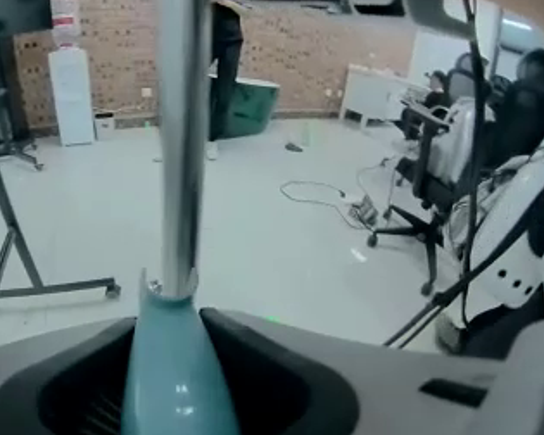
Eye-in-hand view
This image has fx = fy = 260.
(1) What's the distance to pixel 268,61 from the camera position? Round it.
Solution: 2.7 metres
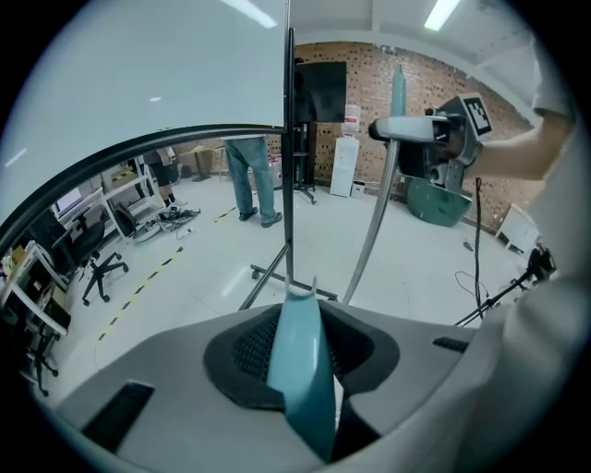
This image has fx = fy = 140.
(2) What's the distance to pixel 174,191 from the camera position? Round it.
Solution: 2.2 metres
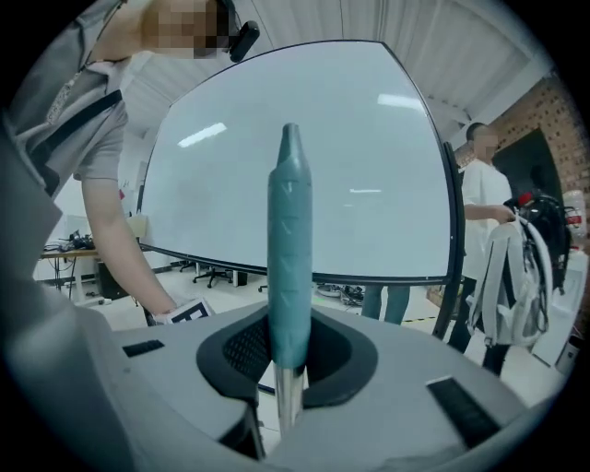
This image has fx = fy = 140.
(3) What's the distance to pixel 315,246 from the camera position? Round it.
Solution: 0.3 metres
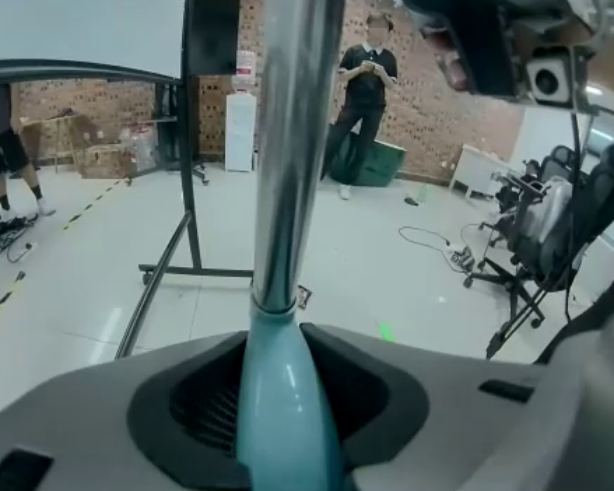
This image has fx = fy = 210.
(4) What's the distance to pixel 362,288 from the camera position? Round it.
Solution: 1.0 metres
